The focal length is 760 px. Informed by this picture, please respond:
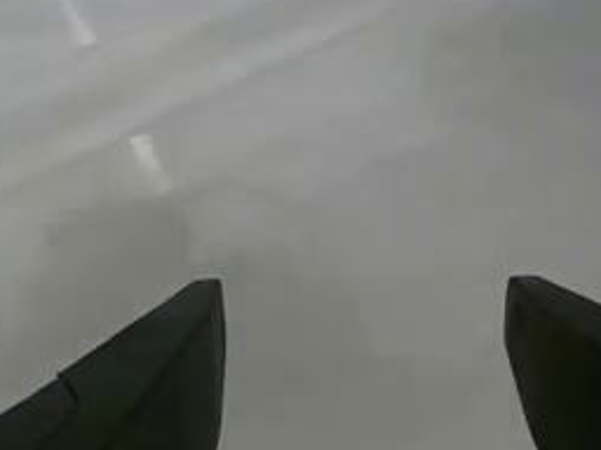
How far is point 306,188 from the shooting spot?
18.0 centimetres

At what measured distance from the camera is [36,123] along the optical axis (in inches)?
6.56

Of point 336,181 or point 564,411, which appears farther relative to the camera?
point 336,181

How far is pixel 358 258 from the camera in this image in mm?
182

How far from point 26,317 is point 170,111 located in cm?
5.5

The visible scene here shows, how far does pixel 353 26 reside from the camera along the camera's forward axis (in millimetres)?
183

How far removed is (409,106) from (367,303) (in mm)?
49

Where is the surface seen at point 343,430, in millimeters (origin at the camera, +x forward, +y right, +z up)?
(181, 10, -48)

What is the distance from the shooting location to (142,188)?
0.171 m

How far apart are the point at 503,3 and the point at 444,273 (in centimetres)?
7.0

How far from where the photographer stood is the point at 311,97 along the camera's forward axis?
0.180 meters

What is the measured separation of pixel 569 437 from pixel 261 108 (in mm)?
111

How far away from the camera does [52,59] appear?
16.8 cm

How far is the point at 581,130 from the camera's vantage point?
0.196m

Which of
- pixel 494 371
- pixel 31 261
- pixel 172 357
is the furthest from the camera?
pixel 494 371

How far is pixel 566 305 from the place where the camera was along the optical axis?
94mm

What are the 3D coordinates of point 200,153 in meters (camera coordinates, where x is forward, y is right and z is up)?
(0.175, -0.023, 0.017)

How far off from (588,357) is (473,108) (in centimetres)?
11.6

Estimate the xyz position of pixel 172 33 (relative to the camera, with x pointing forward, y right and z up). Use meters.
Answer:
(0.173, -0.030, 0.044)

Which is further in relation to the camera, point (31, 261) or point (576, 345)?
point (31, 261)

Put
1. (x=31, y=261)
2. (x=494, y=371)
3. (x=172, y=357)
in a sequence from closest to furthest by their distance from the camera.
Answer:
(x=172, y=357)
(x=31, y=261)
(x=494, y=371)

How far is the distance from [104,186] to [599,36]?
13.2 centimetres
